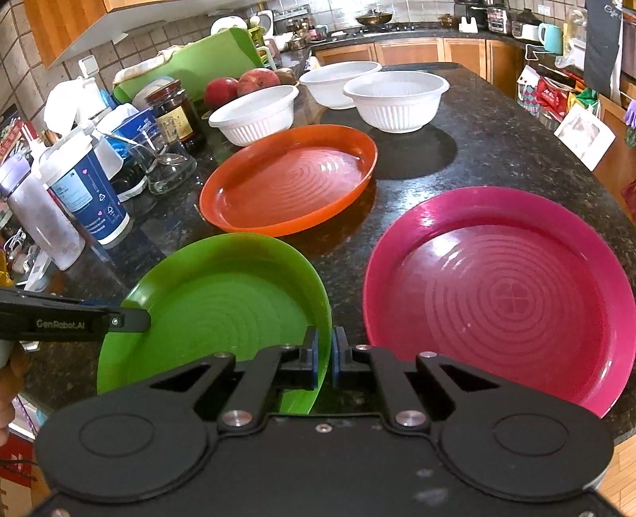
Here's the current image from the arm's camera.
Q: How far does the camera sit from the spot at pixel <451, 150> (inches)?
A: Around 11.3 inches.
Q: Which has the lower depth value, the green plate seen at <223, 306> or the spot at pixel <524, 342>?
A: The spot at pixel <524, 342>.
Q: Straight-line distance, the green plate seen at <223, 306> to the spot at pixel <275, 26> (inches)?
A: Around 117.2 inches.
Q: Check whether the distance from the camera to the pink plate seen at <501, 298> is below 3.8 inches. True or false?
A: False.
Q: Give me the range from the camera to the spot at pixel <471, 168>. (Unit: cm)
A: Around 26.1 centimeters.
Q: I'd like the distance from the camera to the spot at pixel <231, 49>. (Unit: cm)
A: Around 52.7 centimeters.
